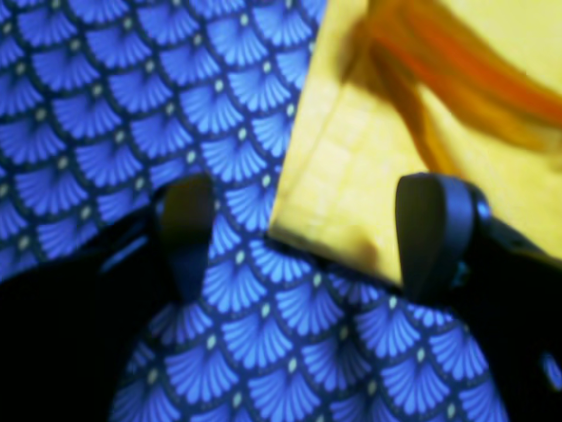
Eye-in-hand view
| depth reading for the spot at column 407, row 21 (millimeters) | 148 |
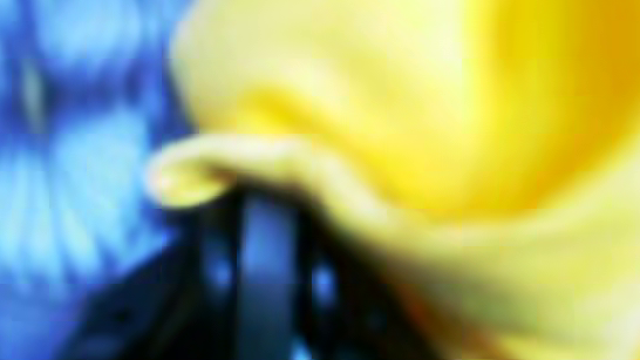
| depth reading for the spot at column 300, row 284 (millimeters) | 100 |
